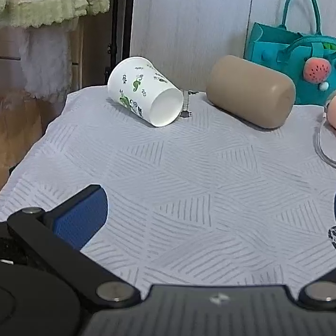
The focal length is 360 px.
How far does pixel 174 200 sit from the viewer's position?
1.011ft

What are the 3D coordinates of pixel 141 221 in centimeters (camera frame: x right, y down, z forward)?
(-2.2, 4.2, 28.1)

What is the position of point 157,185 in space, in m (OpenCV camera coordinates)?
(-0.009, 0.016, 0.323)

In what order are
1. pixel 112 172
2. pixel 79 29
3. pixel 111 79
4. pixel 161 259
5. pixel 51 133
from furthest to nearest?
pixel 79 29 > pixel 111 79 > pixel 51 133 > pixel 112 172 > pixel 161 259

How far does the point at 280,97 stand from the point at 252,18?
65.0cm

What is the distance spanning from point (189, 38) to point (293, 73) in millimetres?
325

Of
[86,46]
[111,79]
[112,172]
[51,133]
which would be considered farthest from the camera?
[86,46]

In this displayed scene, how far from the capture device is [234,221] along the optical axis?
0.944 feet

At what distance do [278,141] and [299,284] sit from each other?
231 millimetres

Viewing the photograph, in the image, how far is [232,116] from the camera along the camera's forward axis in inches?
18.51

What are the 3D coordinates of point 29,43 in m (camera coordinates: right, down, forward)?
(-0.413, -0.338, 0.929)

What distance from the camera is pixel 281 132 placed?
0.445 m

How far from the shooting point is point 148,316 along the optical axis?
5.6 cm

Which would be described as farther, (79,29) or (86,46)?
(86,46)

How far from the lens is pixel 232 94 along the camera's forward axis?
449 mm

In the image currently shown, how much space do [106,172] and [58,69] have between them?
0.786 metres

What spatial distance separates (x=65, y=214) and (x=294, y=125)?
418 millimetres

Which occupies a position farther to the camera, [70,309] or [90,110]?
[90,110]

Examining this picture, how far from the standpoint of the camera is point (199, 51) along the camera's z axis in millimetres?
1004

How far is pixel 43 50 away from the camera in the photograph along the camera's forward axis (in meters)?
0.955

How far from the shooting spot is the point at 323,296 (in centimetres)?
5.8

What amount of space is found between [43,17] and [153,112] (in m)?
0.410
